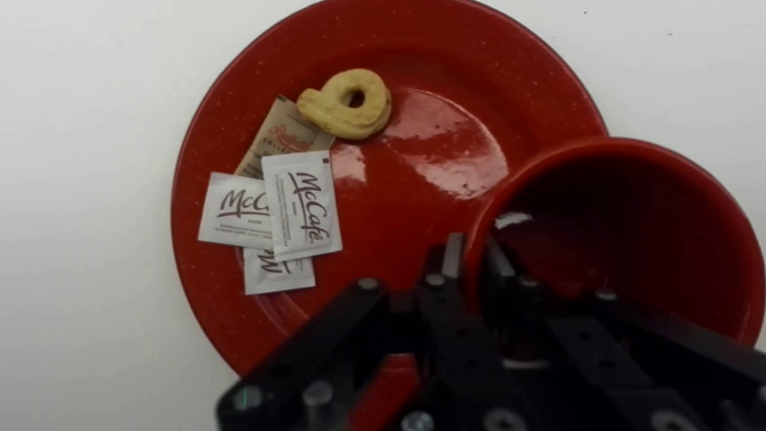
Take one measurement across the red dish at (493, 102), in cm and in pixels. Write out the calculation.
Actual size ≈ 24.5 cm
Edge pixels: (182, 281), (514, 21)
Apparent size = √((514 − 182)² + (281 − 21)²) = 422 px
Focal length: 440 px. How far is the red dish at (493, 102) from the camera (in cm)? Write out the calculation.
Distance from the camera = focal length × actual size / apparent size = 440 × 24.5 / 422 = 25.5 cm
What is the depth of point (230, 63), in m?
0.259
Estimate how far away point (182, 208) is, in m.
0.262
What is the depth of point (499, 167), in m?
0.271
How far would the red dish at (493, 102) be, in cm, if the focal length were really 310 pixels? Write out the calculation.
Distance from the camera = focal length × actual size / apparent size = 310 × 24.5 / 422 = 18.0 cm
